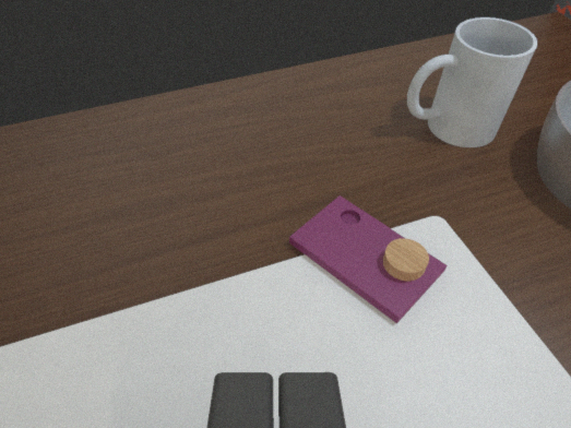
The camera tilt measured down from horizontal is 49°.
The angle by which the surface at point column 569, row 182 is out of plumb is 10°.
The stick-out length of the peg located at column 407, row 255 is 1.1 cm.
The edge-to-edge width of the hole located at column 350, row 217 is 1.6 cm.
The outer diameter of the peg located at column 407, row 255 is 3.1 cm.
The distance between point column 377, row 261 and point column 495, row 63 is 19.2 cm.
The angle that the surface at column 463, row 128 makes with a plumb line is 0°.
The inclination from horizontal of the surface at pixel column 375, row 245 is 0°.
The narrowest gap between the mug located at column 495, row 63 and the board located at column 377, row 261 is 11.3 cm.
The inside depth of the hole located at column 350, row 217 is 0.5 cm.
